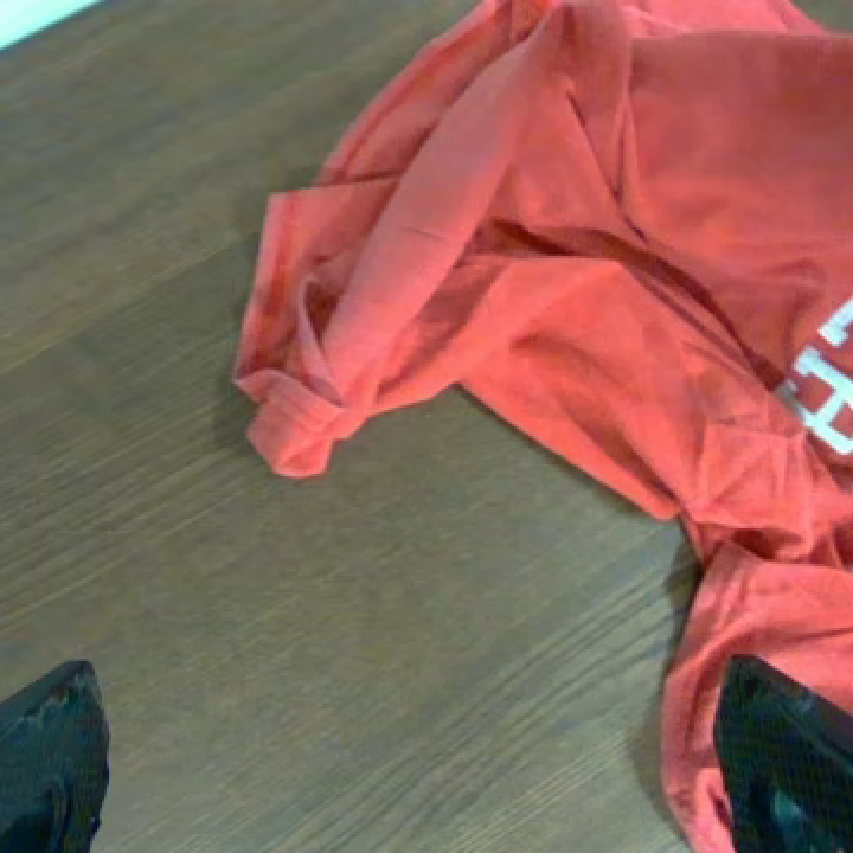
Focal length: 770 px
Tell me how far the end effector's fingertips are from the T-shirt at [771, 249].
29.4 cm.
